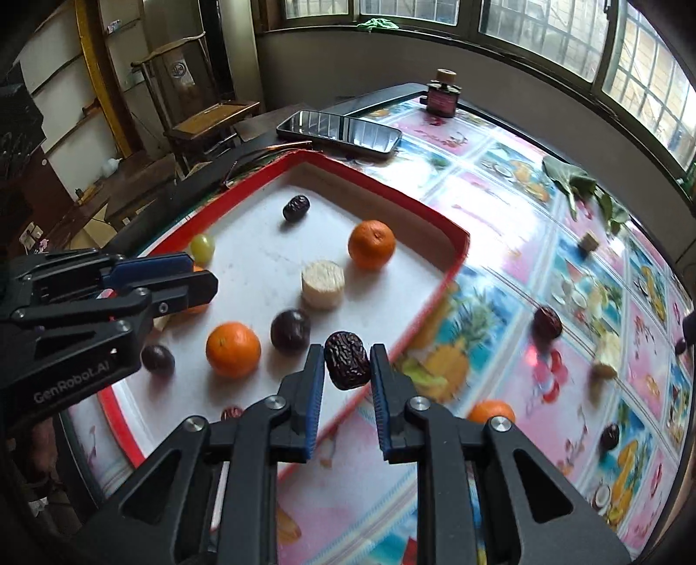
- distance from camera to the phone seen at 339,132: 31.3 centimeters.
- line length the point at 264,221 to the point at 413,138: 24.6 centimeters.
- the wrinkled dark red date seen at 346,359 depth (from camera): 11.6 centimeters.
